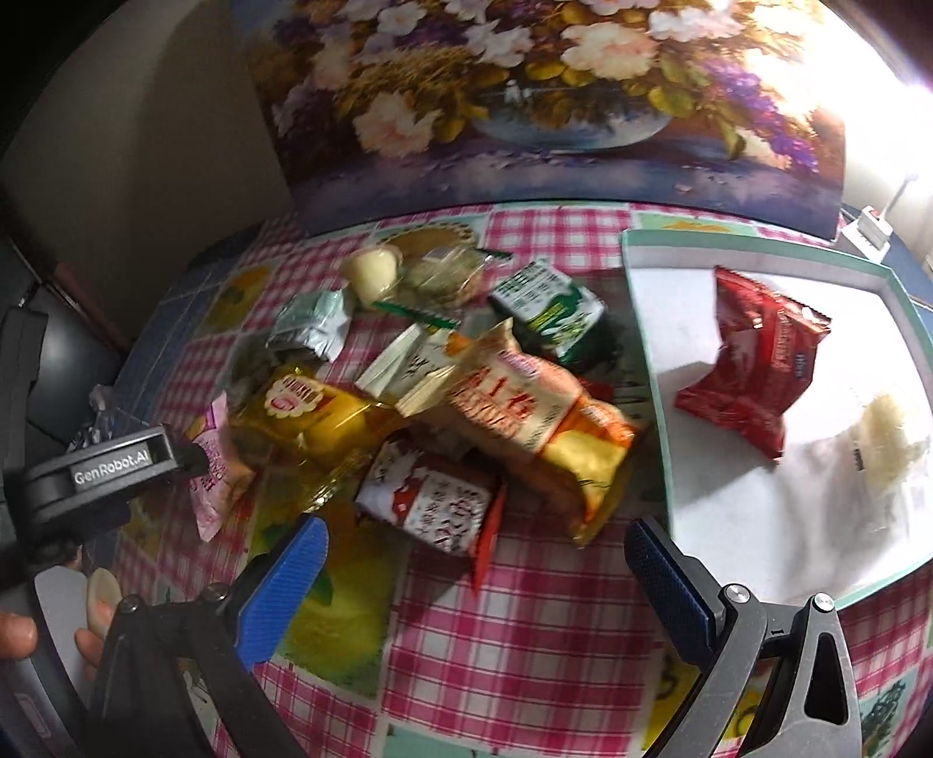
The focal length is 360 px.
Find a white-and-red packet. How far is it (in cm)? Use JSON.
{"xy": [431, 496], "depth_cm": 15.3}
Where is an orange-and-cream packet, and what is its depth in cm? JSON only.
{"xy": [536, 420], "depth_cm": 14.1}
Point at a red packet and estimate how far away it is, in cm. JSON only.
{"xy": [751, 368], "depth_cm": 12.3}
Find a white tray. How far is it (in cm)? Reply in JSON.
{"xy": [757, 513], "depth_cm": 12.8}
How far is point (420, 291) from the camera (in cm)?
22.1
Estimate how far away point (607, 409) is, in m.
0.147
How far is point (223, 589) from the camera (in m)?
0.063
